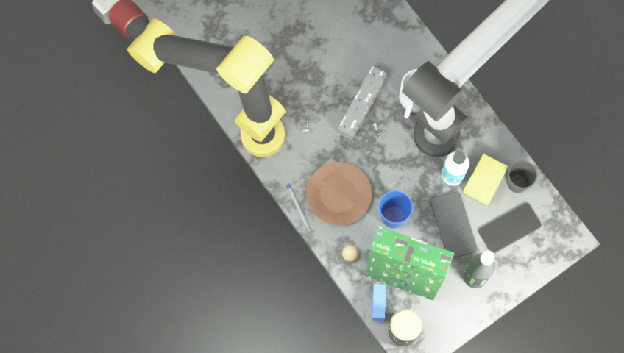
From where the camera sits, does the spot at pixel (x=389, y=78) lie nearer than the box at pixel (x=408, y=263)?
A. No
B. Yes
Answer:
A
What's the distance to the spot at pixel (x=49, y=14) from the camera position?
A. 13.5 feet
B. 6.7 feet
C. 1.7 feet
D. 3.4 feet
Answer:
A
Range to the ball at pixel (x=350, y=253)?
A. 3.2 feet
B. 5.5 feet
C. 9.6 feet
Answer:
C
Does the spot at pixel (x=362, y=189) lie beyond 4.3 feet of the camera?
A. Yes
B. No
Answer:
A
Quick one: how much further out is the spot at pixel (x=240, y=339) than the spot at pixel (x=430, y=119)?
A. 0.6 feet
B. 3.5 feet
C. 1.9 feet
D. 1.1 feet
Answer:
B
